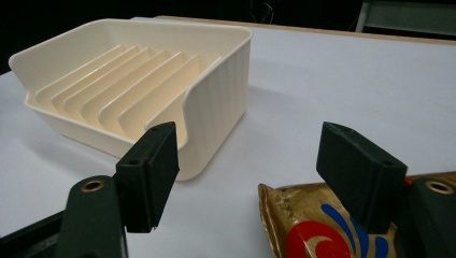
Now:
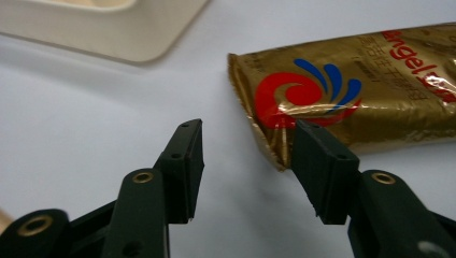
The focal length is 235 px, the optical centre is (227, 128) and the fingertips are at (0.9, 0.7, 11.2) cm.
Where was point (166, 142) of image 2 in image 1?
out of view
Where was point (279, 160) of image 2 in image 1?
out of view
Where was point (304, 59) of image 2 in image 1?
[331, 205]
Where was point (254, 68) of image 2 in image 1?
[284, 210]
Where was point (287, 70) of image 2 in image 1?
[315, 218]
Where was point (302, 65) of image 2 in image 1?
[329, 212]
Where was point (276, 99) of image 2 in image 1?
[307, 254]
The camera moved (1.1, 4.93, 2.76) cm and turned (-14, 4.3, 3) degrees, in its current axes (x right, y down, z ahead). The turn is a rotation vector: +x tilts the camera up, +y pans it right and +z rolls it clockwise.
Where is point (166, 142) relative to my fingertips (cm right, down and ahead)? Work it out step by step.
Match in image 1: out of view, so can't triangulate
Depth: about 14.8 cm
Right of the camera = (x - centre x) * depth / focal length = (166 - 227) * 14.8 / 235 = -3.8 cm
Down from the camera = (y - centre y) * depth / focal length = (142 - 128) * 14.8 / 235 = 0.9 cm
Offset = (right, down, depth) - fingertips = (-3.8, 0.9, 14.8) - (0.9, 0.7, 11.2) = (-4.7, 0.2, 3.6) cm
Between the fingers? no
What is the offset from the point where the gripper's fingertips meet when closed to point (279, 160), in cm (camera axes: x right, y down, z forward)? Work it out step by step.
Match in image 1: out of view, so can't triangulate
Depth: about 12.0 cm
Right of the camera = (x - centre x) * depth / focal length = (279 - 227) * 12.0 / 235 = 2.7 cm
Down from the camera = (y - centre y) * depth / focal length = (160 - 128) * 12.0 / 235 = 1.6 cm
Offset = (right, down, depth) - fingertips = (2.7, 1.6, 12.0) - (0.9, 0.7, 11.2) = (1.8, 0.9, 0.8) cm
Between the fingers? maybe
